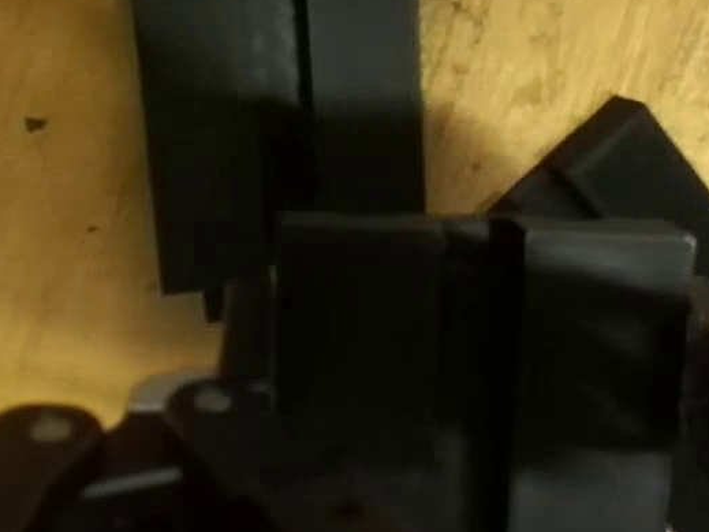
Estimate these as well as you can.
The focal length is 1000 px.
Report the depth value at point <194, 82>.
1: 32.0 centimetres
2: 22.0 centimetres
2: 22.0 centimetres

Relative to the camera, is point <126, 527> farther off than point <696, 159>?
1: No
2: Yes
1: No

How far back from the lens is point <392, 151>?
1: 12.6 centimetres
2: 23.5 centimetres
2: 23.5 centimetres

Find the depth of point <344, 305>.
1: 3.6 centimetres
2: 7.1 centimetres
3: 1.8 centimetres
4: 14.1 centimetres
4: 14.1 centimetres

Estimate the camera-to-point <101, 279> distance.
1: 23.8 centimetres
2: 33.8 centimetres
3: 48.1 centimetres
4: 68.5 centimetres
1: 23.8 centimetres

